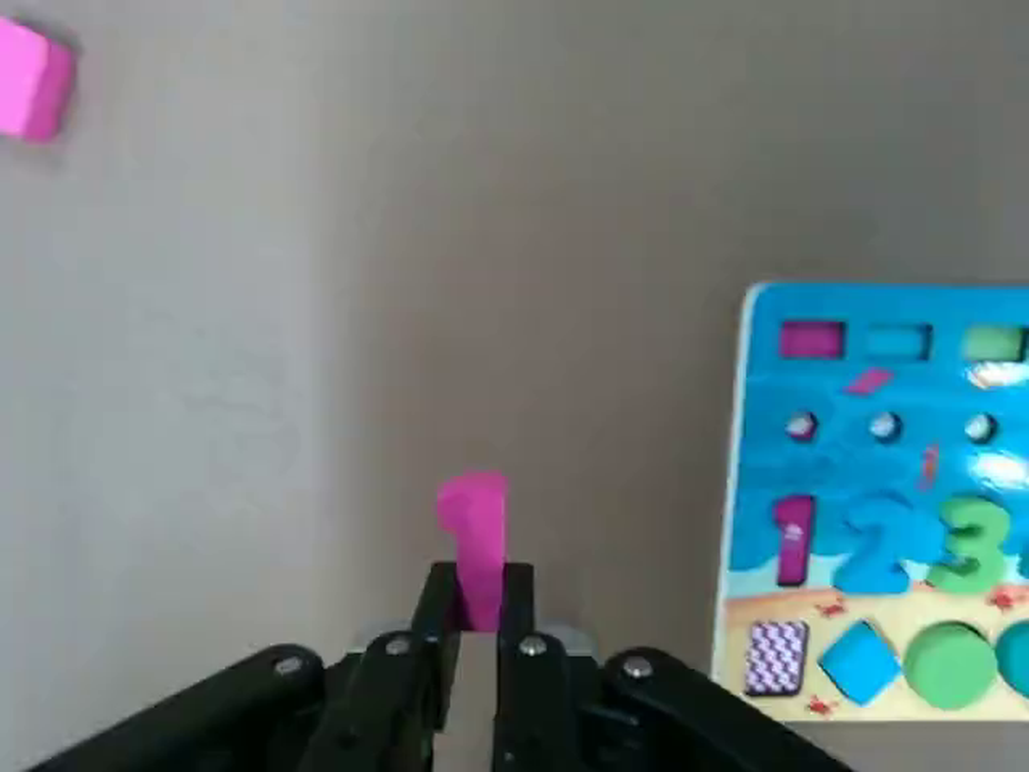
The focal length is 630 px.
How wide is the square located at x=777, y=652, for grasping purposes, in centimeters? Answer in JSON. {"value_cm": 2.3}
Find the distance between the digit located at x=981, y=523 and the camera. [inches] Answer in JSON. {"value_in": 9.5}
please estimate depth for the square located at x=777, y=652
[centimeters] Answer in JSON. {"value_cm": 25.1}
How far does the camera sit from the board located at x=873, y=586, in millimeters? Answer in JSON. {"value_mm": 244}
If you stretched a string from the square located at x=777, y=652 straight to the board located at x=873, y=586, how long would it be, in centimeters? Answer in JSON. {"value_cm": 4.6}
